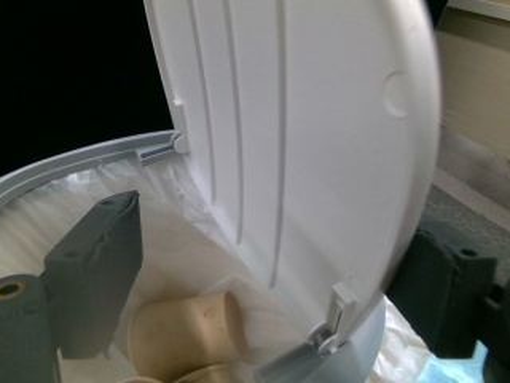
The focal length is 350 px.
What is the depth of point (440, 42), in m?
1.414
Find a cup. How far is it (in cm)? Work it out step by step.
Location: (187, 331)
Endpoints: (128, 347), (243, 328)
Span in pixels = √((243 - 128)² + (347 - 328)²) = 117 px
Real span ≈ 9.3 cm
Distance = focal length · real span / span in pixels = 350 · 9.3 / 117 = 27.8 cm
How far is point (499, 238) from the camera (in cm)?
133.4
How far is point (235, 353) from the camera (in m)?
0.270
